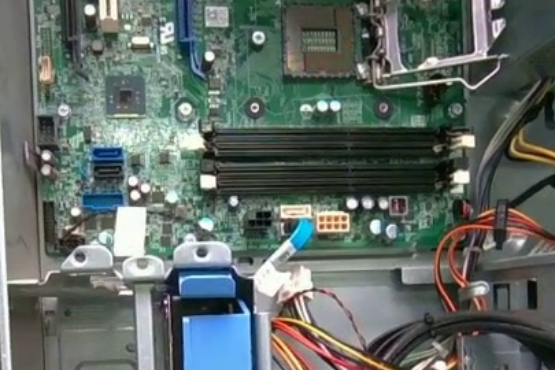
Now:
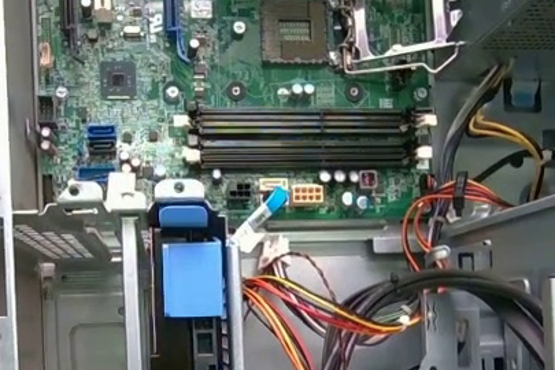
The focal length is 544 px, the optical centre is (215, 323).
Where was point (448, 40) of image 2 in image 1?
[489, 53]
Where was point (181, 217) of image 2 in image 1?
[205, 288]
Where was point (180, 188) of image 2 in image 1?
[203, 253]
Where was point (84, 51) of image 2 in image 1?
[88, 64]
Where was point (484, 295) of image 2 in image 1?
[531, 344]
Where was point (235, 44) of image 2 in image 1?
[253, 56]
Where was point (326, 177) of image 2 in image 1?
[353, 204]
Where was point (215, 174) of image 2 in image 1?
[232, 201]
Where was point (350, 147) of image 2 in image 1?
[379, 170]
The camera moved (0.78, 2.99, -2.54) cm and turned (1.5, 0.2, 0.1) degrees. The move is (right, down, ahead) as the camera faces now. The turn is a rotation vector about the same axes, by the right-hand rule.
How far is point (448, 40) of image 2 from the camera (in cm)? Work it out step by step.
Match in image 1: (489, 53)
Lens distortion: small
Corrected for the turn = (489, 53) rotated by (-1.5, -0.2, -0.1) degrees = (483, 71)
Shift in x = 483 − 448 = 35 px
Pixels from centre = 483 − 215 = 268 px
Depth = (focal length × move right − pixels from centre × move ahead) / shift = (544 × 0.78 − 268 × (-2.54)) / 35 = (424.32 − (-680.72)) / 35 = 1105.04 / 35 = 31.6 cm
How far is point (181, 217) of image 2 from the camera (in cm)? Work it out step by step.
Match in image 1: (205, 288)
Lens distortion: small
Corrected for the turn = (205, 288) rotated by (-1.5, -0.2, -0.1) degrees = (203, 302)
Shift in y = 302 − 217 = 85 px
Pixels from centre = 302 − 323 = -21 px
Depth = (focal length × move down − pixels from centre × move ahead) / shift = (544 × 2.99 − (-21) × (-2.54)) / 85 = (1626.56 − 53.34) / 85 = 1573.22 / 85 = 18.5 cm
